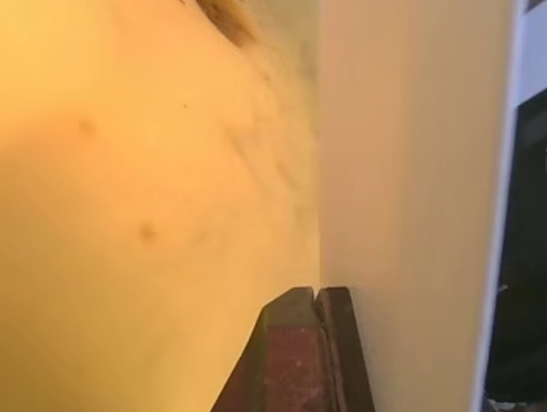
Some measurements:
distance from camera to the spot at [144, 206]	19.1 centimetres
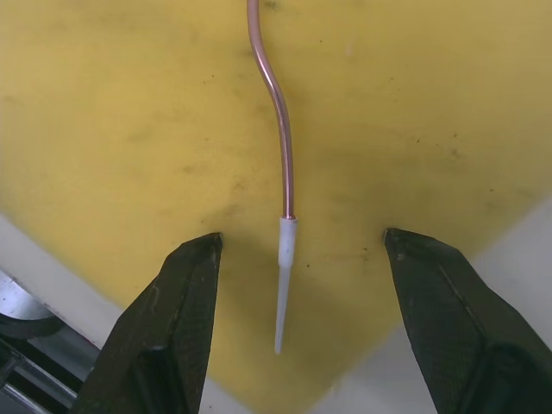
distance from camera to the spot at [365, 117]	9.6 centimetres
